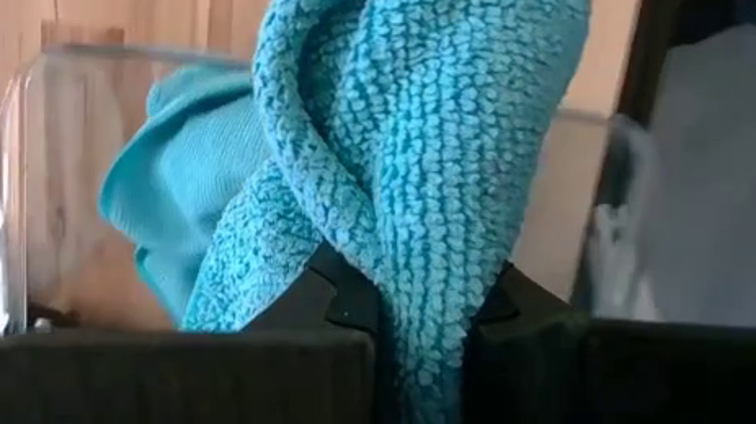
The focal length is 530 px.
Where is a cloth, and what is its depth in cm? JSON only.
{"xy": [423, 33], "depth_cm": 8.3}
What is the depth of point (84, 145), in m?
0.298
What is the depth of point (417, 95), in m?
0.081
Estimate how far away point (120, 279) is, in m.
0.317
